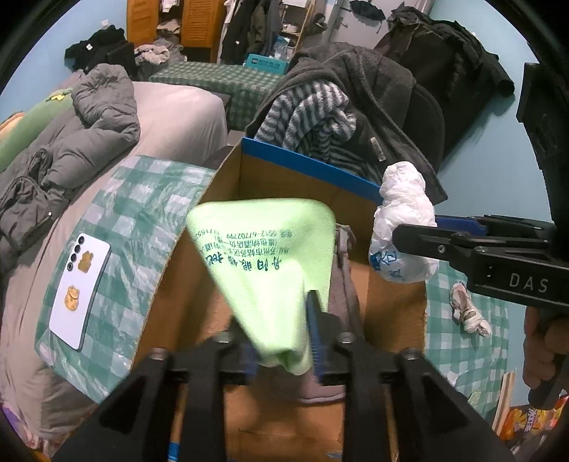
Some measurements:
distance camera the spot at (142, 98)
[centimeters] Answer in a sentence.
The range from the camera to the spot at (142, 98) is 77.9 cm.
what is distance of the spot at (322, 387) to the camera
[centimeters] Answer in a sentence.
Relative to the camera, the spot at (322, 387) sits at a depth of 19.6 cm.
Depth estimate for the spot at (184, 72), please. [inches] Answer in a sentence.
The camera is separated from the spot at (184, 72) by 45.6 in.
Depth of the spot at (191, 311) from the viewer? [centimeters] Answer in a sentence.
In camera coordinates, the spot at (191, 311) has a depth of 22.9 cm.
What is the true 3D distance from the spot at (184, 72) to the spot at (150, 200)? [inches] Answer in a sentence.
The vector from the spot at (184, 72) to the spot at (150, 200) has a length of 62.1 in.
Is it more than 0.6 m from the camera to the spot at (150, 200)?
No.
